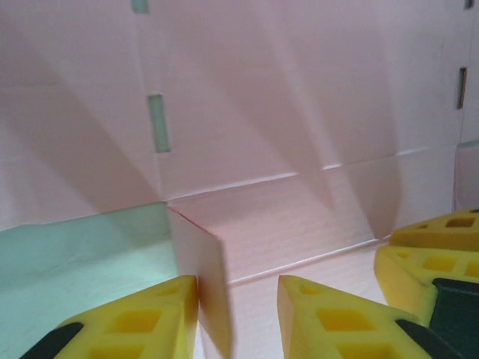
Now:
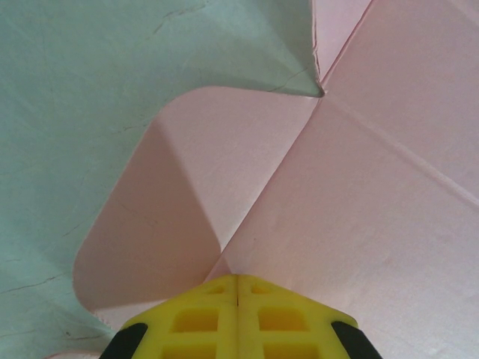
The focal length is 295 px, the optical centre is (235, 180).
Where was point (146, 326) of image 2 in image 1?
on the gripper
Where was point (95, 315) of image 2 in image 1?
out of view
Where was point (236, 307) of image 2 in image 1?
on the gripper
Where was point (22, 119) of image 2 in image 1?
out of view
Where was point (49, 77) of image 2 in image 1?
out of view
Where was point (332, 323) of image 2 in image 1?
on the gripper
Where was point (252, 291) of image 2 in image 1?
on the gripper
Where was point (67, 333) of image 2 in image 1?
out of view
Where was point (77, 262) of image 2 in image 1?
out of view
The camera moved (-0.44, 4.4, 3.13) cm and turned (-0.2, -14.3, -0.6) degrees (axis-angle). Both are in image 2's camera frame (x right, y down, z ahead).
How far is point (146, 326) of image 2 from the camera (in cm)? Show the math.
Match in image 1: it moves with the camera, so can't triangulate
Depth ≈ 6.2 cm
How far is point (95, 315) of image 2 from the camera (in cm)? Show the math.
Match in image 1: out of view, so can't triangulate
Depth ≈ 9.4 cm
